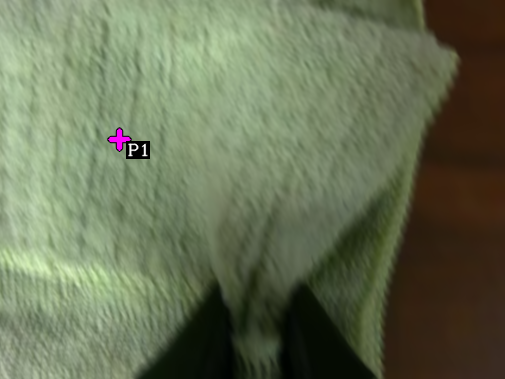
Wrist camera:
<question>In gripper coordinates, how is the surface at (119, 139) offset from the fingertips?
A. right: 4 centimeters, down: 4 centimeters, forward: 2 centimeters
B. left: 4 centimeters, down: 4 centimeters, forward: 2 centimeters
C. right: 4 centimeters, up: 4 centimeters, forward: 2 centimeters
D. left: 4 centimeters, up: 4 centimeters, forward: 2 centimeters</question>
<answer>D</answer>
